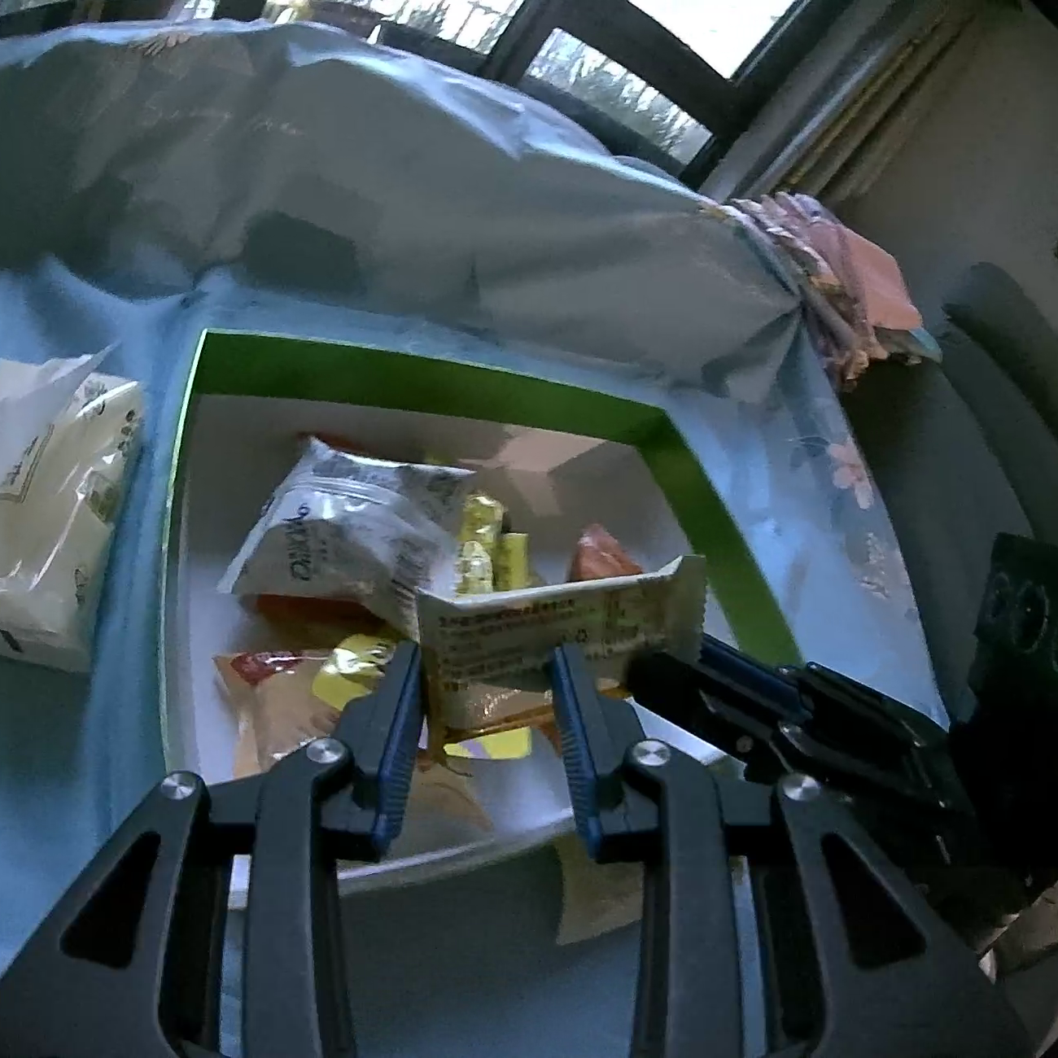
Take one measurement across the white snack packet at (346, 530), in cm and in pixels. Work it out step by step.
Real span ≈ 7.3 cm
Opposite edges: (262, 510), (455, 557)
Apparent span = sqrt((455 - 262)^2 + (557 - 510)^2) = 199 px
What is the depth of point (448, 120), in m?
0.315
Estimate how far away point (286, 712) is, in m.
0.148
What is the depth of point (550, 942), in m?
0.154
